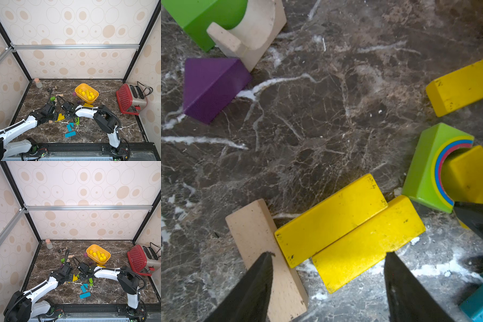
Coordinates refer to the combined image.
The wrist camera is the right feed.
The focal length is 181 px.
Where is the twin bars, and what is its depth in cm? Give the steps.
Location: (332, 221)
Opposite edges: (281, 251), (379, 190)
Size in the image = sqrt((379 - 281)**2 + (251 - 190)**2) = 115 px
Actual size ~ 8.9 cm
Distance from the camera = focal length * actual size / size in the image = 181 * 8.9 / 115 = 14.0 cm
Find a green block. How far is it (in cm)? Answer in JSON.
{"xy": [203, 20], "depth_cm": 14.6}
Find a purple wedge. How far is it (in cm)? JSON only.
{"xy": [211, 89], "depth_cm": 14.1}
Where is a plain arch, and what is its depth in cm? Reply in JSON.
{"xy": [251, 30], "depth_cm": 16.1}
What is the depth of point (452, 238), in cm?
15.8
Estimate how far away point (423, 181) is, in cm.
13.4
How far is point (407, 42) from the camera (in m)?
0.173
